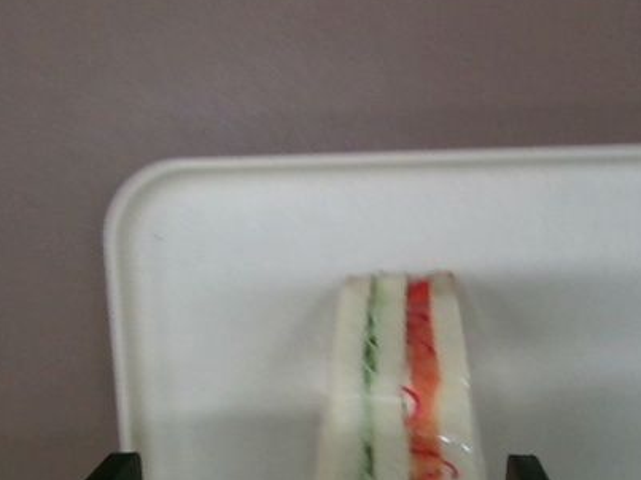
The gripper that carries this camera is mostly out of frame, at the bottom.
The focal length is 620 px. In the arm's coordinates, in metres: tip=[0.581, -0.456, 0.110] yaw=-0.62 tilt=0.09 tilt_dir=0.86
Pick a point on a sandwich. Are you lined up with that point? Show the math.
Sandwich: pixel (393, 449)
Going straight down, the gripper lands at: (332, 438)
Offset right in the picture ≈ 0.018 m
Offset up in the picture ≈ -0.002 m
Picture right, in the arm's axes = (cos(yaw), sin(yaw)) = (cos(-0.62), sin(-0.62)) = (0.814, -0.581)
Picture up, in the arm's axes = (-sin(yaw), cos(yaw)) = (0.581, 0.814)
Move = offset right × picture right + offset up × picture up = 0.018 × (0.814, -0.581) + (-0.002) × (0.581, 0.814) = (0.013, -0.012) m
Target = tip + move = (0.581, -0.456) + (0.013, -0.012) = (0.594, -0.468) m
Length of the move = √(0.013² + (-0.012)²) = 0.018 m
Lined up (within 0.02 m)? 0.018 < 0.02, so yes
